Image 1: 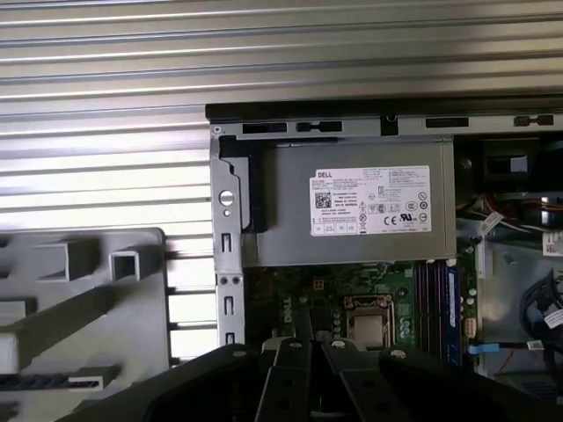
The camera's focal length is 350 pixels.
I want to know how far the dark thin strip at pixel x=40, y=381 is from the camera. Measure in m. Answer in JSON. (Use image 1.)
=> {"answer_m": 0.369}
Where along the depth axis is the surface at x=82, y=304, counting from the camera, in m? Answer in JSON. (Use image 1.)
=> {"answer_m": 0.332}
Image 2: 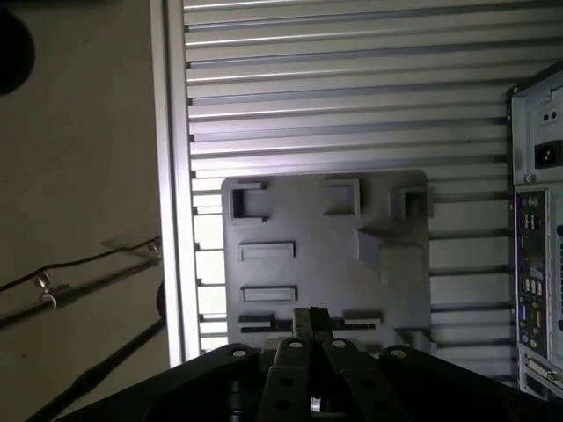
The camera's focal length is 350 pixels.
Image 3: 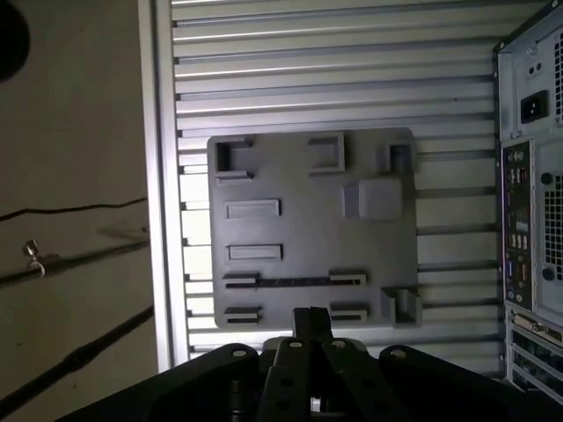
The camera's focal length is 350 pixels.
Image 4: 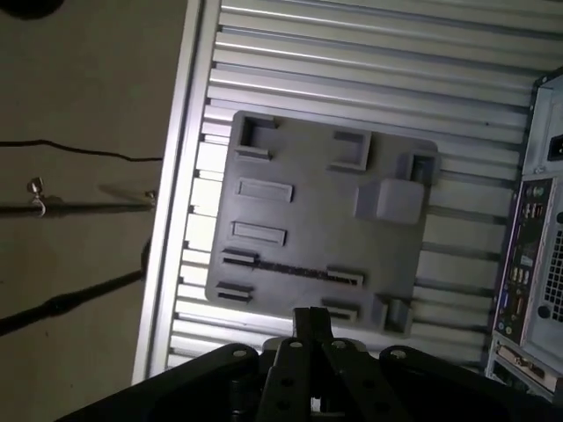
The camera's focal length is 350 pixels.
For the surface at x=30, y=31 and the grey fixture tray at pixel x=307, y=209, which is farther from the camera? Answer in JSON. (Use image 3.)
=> {"answer": "surface at x=30, y=31"}
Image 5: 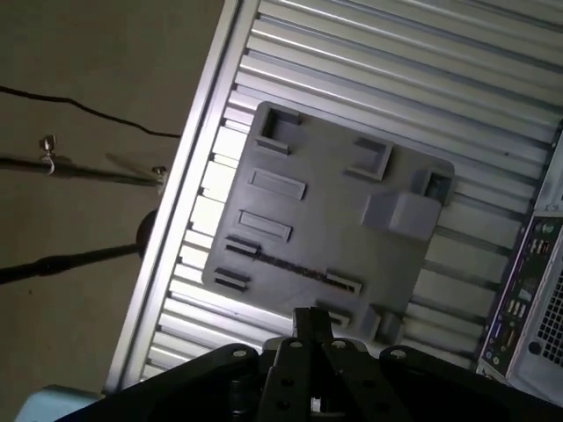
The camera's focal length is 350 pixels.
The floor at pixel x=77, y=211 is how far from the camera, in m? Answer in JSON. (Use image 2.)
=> {"answer_m": 1.202}
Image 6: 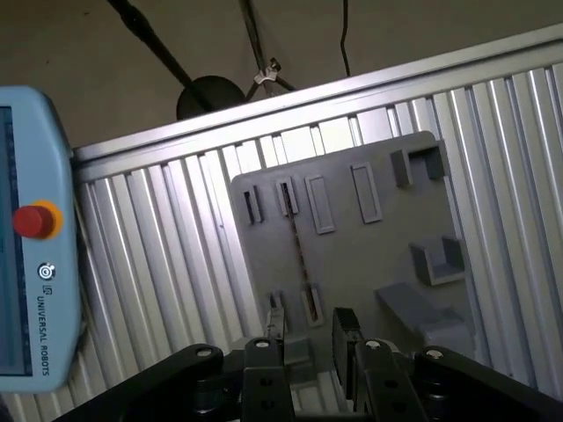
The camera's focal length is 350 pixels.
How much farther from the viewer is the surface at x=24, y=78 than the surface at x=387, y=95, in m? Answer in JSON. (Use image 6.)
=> {"answer_m": 0.781}
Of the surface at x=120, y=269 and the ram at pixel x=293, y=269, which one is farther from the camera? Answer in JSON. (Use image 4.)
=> {"answer": "surface at x=120, y=269"}
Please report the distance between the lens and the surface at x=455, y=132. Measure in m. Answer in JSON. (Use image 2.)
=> {"answer_m": 0.367}
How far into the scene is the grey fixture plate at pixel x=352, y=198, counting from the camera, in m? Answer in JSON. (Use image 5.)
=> {"answer_m": 0.363}
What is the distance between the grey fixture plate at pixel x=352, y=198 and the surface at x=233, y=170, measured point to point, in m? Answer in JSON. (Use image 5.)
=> {"answer_m": 0.130}
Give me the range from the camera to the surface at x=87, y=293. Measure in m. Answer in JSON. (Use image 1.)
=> {"answer_m": 0.350}
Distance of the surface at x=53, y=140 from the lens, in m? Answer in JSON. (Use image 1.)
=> {"answer_m": 0.377}
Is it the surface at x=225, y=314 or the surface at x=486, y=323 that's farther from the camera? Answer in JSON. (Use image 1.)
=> {"answer": "surface at x=486, y=323"}
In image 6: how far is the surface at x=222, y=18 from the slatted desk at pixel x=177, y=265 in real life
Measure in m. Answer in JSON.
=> {"answer_m": 1.027}
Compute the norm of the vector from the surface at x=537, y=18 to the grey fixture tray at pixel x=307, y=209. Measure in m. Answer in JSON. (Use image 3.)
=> {"answer_m": 0.263}
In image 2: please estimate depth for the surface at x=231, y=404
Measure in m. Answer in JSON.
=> {"answer_m": 0.103}
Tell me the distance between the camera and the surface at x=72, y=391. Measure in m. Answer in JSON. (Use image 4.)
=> {"answer_m": 1.188}
